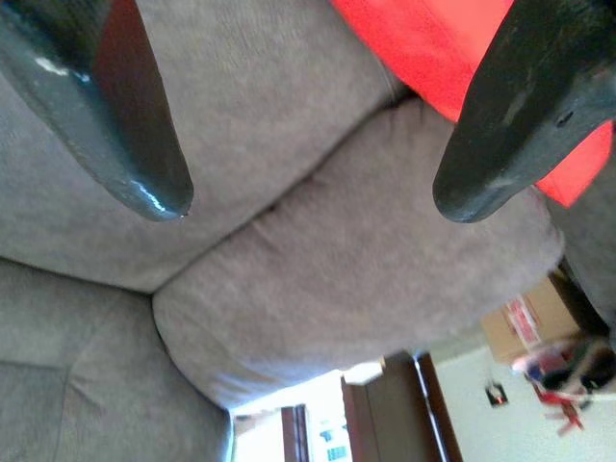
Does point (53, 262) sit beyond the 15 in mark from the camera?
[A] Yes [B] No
A

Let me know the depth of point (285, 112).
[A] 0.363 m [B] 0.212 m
A

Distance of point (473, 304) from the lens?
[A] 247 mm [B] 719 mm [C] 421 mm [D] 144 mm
C

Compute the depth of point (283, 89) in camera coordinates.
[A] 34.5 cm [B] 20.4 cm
A

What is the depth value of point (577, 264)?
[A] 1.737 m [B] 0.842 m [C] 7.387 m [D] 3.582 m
B

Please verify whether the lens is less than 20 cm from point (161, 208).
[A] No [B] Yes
B

